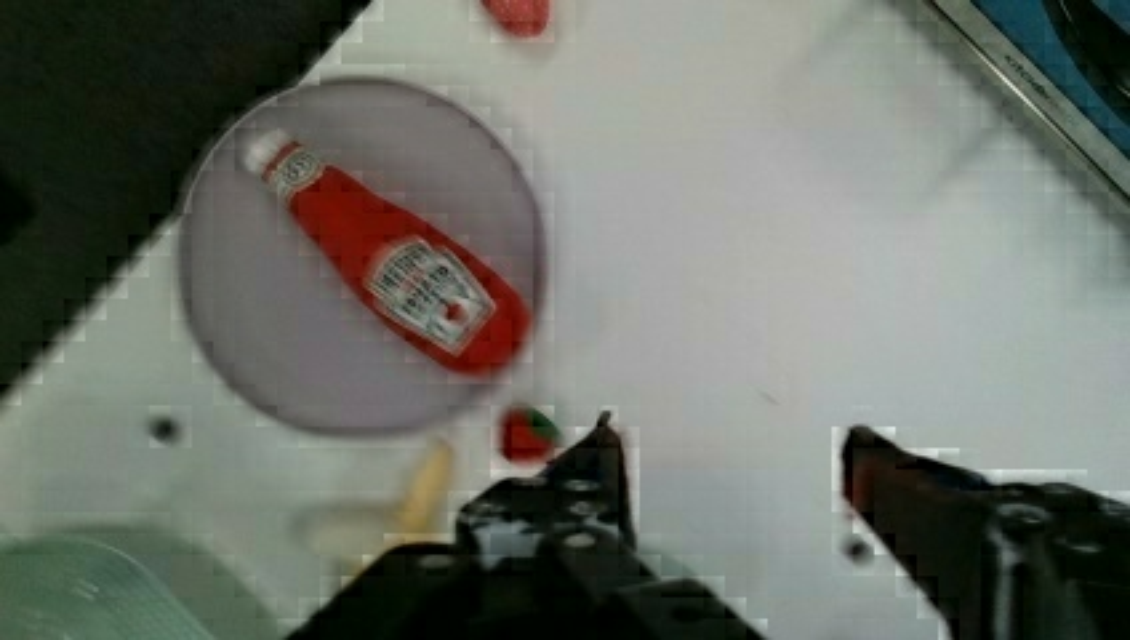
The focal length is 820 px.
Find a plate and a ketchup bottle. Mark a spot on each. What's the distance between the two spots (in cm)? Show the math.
Plate: pixel (251, 332), depth ≈ 50.1 cm
Ketchup bottle: pixel (387, 273), depth ≈ 46.9 cm
Difference across the image ≈ 9.6 cm
Depth difference = 50.1 - 46.9 = 3.2 cm
Distance = sqrt(difference across the image^2 + depth difference^2) = sqrt(9.6^2 + 3.2^2) = 10.1 cm
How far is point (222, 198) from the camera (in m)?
0.498
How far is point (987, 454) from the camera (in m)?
0.501
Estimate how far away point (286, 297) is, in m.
0.501
